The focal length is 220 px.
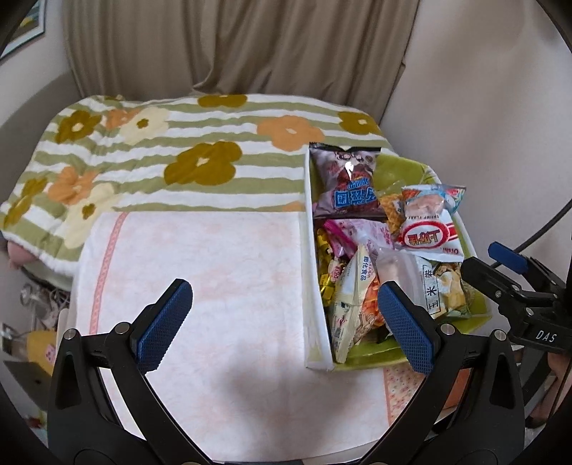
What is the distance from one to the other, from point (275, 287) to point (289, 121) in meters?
0.753

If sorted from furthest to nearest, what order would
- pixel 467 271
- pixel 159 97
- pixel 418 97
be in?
pixel 159 97
pixel 418 97
pixel 467 271

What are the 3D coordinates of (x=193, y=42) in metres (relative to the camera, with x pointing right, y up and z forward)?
(-0.429, 0.826, 0.703)

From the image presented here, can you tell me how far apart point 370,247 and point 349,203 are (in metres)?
0.069

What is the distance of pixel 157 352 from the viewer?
0.068 m

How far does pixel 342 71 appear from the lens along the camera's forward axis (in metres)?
0.921

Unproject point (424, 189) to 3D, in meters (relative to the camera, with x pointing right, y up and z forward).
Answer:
(0.185, 0.041, 0.250)

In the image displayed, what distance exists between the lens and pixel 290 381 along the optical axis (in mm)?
209

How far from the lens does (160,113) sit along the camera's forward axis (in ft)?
2.580

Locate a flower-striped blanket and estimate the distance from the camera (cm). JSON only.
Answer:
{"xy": [160, 150], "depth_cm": 67.0}

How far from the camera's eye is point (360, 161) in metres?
0.271

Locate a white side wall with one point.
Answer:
[310,250]

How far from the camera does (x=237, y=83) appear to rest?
3.097 feet

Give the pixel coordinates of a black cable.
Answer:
(543, 229)

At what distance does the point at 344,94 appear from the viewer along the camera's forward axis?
1.029 metres

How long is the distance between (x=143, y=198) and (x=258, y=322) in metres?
0.488

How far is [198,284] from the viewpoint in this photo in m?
0.273

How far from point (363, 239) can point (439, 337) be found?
0.566 feet

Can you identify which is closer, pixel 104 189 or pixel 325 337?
pixel 325 337

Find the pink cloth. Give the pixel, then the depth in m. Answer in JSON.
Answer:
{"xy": [200, 285], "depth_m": 0.272}

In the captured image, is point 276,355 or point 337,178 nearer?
point 276,355
